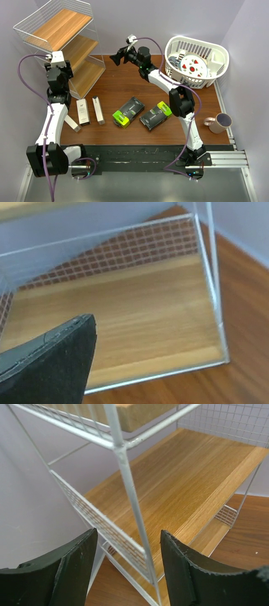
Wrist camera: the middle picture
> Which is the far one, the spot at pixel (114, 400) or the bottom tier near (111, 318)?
Of the spot at pixel (114, 400) and the bottom tier near (111, 318), the more remote from the camera is the bottom tier near (111, 318).
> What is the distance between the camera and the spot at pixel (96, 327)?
The distance between the lens and the spot at pixel (96, 327) is 505 millimetres.
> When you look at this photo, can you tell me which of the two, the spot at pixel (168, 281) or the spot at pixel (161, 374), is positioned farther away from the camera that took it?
Between the spot at pixel (168, 281) and the spot at pixel (161, 374), the object deeper in the scene is the spot at pixel (168, 281).
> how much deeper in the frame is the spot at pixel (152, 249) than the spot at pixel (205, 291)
How much farther the spot at pixel (152, 249) is than the spot at pixel (205, 291) from the camera: 83 millimetres.
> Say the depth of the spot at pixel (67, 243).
The camera depth at the spot at pixel (67, 243) is 631 millimetres.
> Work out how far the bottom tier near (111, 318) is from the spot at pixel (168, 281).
Measured in 3D, the distance from the bottom tier near (111, 318) to the spot at pixel (168, 281) is 101 millimetres.
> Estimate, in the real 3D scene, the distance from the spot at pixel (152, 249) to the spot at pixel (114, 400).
The 3D distance between the spot at pixel (152, 249) and the spot at pixel (114, 400) comes to 257 millimetres.
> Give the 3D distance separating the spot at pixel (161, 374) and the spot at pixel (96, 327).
The vector from the spot at pixel (161, 374) to the spot at pixel (96, 327) has a length of 124 millimetres.
